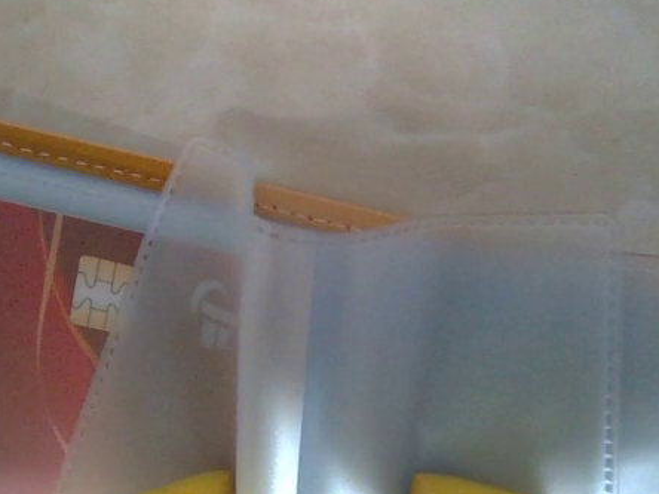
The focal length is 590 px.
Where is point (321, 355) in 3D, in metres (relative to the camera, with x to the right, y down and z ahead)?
(-0.001, 0.015, 0.082)

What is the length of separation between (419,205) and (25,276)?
0.202 feet

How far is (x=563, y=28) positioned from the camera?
8.5 centimetres

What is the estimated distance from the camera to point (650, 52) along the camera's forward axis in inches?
3.26

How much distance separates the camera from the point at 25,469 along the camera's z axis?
0.092m

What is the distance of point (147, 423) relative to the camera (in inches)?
3.44

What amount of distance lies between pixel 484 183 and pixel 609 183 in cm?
1.8

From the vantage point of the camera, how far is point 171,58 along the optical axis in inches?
3.70

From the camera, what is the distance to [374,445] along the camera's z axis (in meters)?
0.083

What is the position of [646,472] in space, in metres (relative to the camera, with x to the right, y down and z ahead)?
(0.042, 0.030, 0.076)

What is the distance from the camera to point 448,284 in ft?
0.265

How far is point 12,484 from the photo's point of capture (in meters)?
0.092

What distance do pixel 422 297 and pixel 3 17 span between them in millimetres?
83

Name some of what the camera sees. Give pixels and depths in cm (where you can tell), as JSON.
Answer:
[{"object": "red card", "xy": [17, 347], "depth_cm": 9.1}, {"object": "raised clear sleeve", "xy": [328, 408]}]
